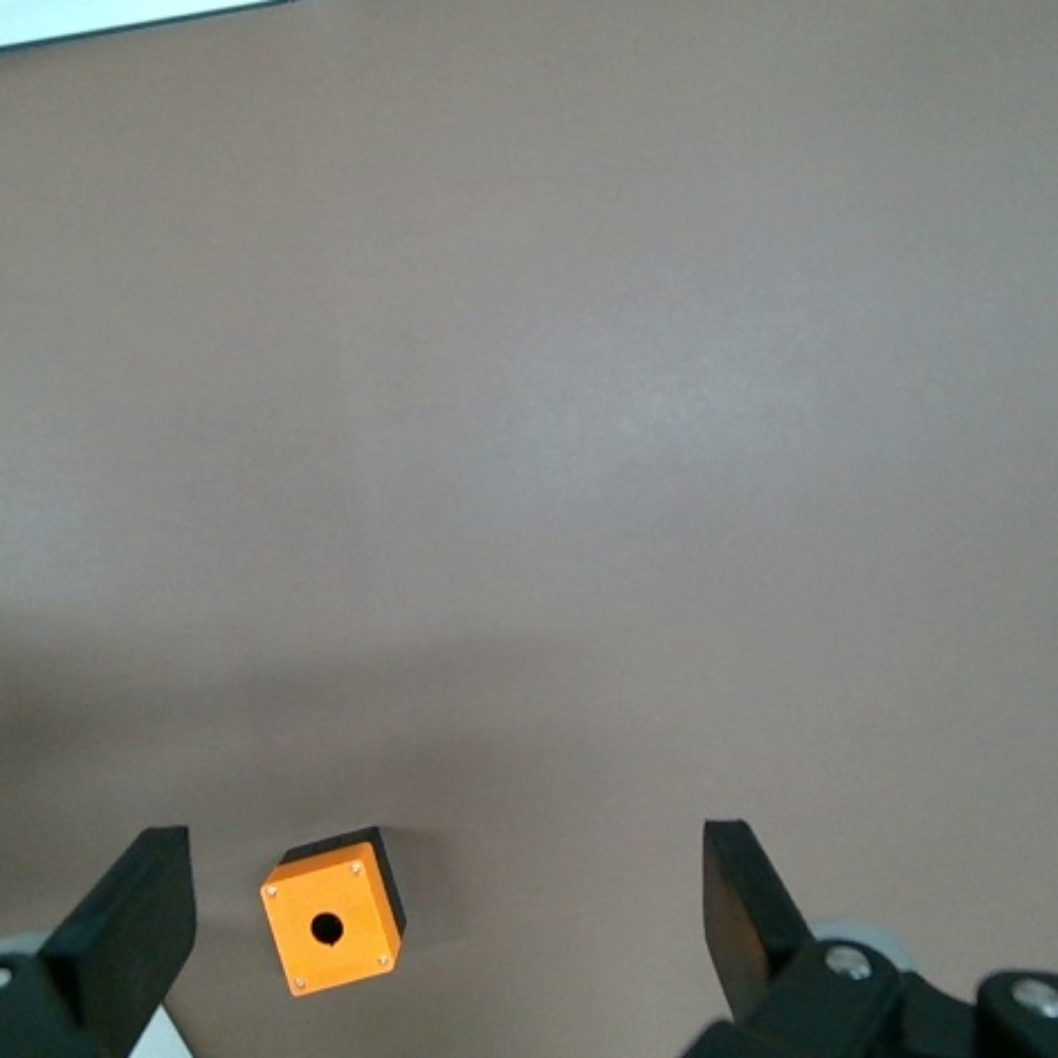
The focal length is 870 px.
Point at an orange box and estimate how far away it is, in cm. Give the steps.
Pixel: (333, 906)
Edges: (314, 845), (354, 980)
Size in pixels = sqrt((354 - 314)^2 + (980 - 845)^2) = 141 px
True size ≈ 9.2 cm
Distance from the camera = focal length * true size / size in pixels = 870 * 9.2 / 141 = 56.8 cm
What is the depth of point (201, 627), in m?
0.63
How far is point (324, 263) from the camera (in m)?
0.62
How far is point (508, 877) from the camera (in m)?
0.63
